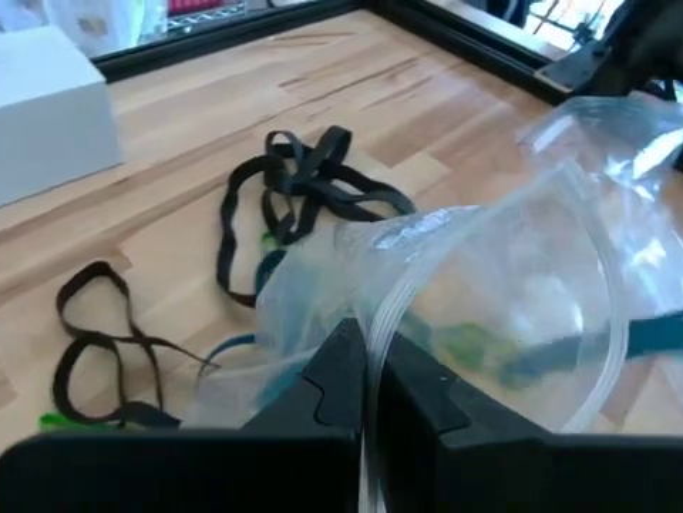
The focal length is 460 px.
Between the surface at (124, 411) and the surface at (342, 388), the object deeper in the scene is the surface at (124, 411).
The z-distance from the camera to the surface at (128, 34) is 1.38 meters.
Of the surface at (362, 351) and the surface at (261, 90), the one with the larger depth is the surface at (261, 90).
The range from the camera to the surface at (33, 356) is 0.27 meters.
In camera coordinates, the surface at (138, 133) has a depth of 0.44 meters.
